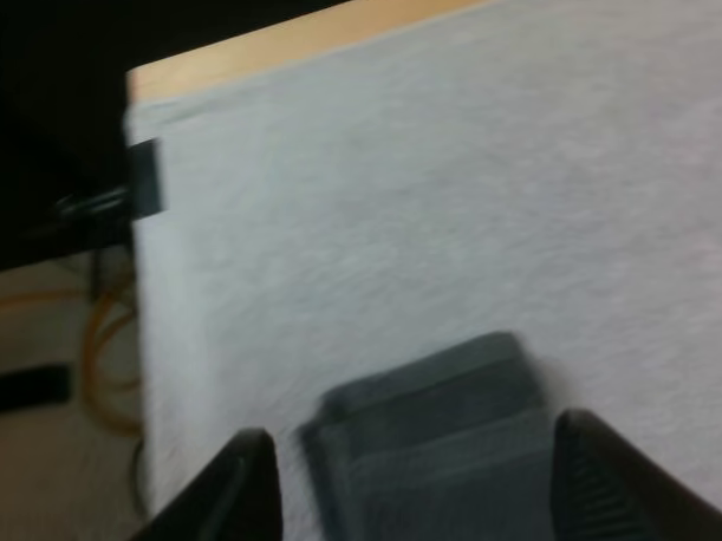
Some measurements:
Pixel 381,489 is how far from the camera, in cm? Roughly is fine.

38 centimetres

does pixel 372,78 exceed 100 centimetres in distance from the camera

Nope

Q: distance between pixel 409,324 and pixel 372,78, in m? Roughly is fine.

0.18 metres

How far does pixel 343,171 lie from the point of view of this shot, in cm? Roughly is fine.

47 centimetres

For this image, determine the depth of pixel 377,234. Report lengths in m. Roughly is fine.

0.44 metres

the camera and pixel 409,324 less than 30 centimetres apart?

Nope

